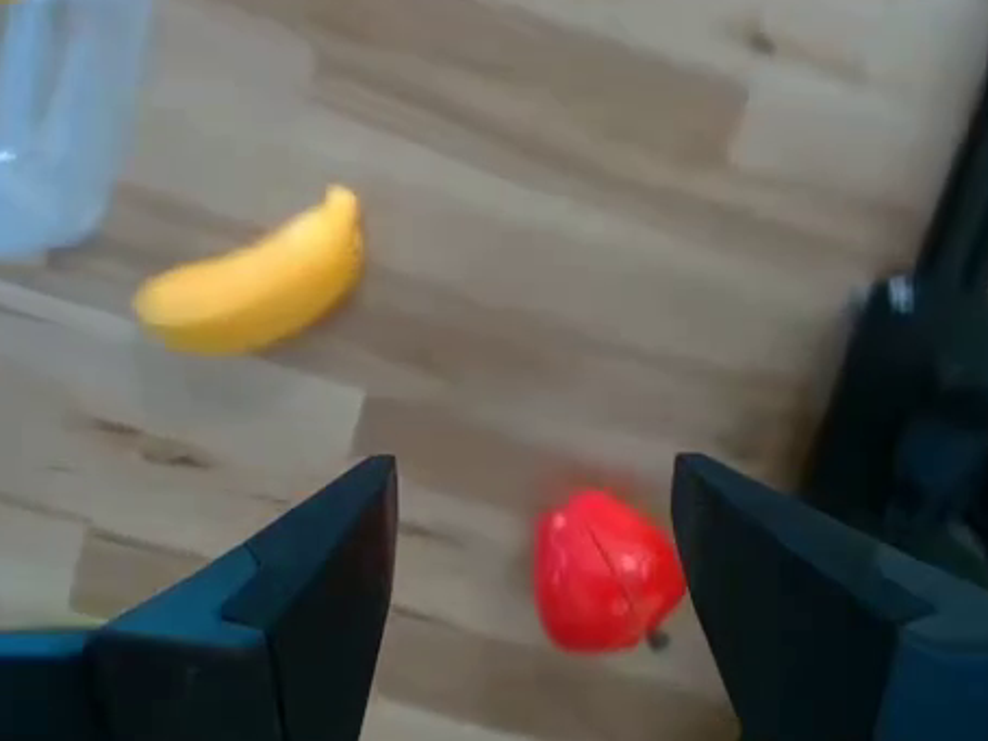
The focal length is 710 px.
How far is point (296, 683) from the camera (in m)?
0.06
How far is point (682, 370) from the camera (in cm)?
29.1
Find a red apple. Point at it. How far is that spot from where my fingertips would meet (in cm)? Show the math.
Where the fingertips would meet: at (541, 484), depth: about 10.9 cm
Red apple: at (606, 572), depth: about 25.4 cm
Forward = object depth - fingertip depth = 25.4 - 10.9 = 14.5 cm
Right of the fingertips: about 3.8 cm
Down from the fingertips: about 5.7 cm
Total distance = sqrt(forward^2 + right^2 + down^2) = sqrt(14.5^2 + 3.8^2 + 5.7^2) = 16.0 cm
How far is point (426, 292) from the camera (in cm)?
28.9
